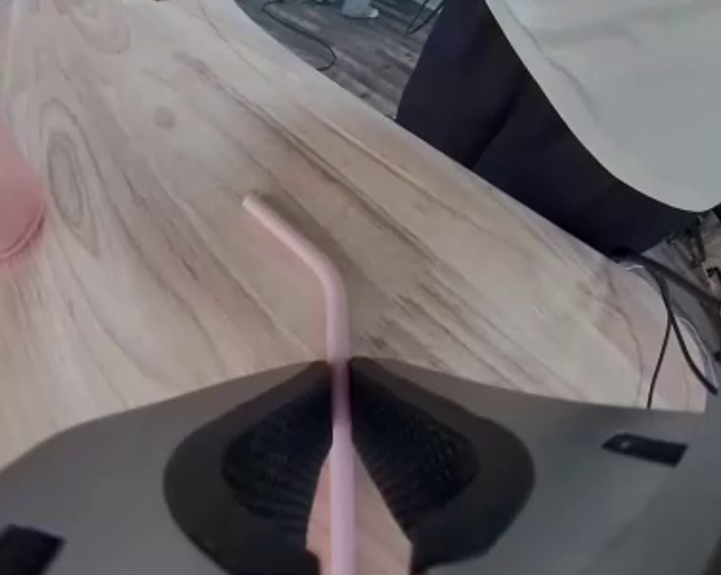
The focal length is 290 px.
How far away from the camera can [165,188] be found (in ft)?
0.40

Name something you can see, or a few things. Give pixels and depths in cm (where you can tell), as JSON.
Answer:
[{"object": "thin pink bendy straw", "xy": [333, 358]}, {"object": "wooden table", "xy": [167, 109], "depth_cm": 13.5}]

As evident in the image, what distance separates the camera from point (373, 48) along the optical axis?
1320 mm

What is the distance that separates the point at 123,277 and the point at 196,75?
0.15 metres

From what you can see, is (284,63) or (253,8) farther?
(253,8)

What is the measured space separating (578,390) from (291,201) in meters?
0.19

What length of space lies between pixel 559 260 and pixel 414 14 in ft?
8.40

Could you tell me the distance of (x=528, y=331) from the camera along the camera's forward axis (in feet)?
0.48

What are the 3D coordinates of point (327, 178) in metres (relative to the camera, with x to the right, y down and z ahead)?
(-0.017, -0.058, 0.146)

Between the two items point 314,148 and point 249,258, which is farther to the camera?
point 314,148

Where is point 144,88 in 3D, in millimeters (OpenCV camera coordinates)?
(-151, -130, 135)

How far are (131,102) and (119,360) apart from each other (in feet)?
0.54

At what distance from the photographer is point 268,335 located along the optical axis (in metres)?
0.12

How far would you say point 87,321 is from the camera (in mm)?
98

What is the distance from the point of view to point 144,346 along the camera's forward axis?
0.338 feet

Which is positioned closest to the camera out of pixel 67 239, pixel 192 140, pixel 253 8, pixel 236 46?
pixel 67 239

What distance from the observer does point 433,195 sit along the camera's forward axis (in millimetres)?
158

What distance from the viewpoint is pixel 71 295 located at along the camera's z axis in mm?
98
